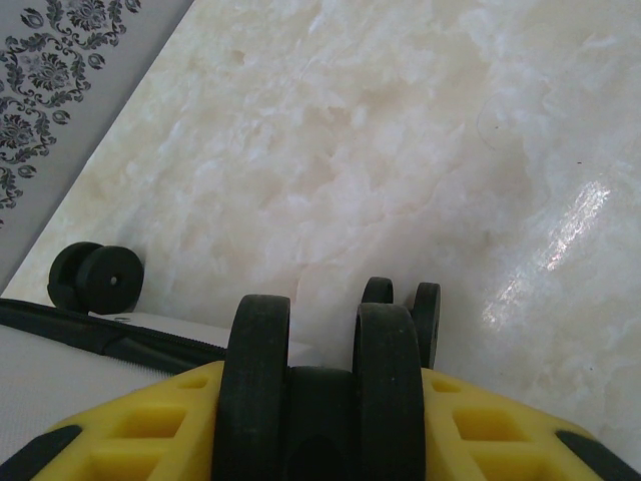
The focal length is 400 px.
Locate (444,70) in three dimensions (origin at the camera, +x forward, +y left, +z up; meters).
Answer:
(0.282, -0.094, 0.125)

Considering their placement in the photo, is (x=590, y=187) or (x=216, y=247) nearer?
(x=590, y=187)

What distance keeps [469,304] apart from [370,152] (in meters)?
0.128

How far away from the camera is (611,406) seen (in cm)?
22.3

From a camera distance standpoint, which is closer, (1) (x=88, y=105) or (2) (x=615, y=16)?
(2) (x=615, y=16)

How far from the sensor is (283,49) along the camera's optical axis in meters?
0.330

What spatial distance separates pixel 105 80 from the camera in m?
0.361

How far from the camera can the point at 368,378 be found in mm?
74

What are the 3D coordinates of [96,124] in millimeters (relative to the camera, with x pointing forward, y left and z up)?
(380, 211, 116)

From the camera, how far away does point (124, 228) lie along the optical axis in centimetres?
36.3

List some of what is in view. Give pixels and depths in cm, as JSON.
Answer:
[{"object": "wheel", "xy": [386, 381], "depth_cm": 7.4}]

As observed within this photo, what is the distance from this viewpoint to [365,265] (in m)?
0.283

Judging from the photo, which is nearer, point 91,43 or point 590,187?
point 590,187

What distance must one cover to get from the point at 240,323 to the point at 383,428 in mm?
36

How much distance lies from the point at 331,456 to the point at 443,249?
8.28 inches

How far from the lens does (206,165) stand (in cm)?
34.1

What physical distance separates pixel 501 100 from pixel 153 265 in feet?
0.996

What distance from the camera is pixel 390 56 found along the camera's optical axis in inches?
11.70
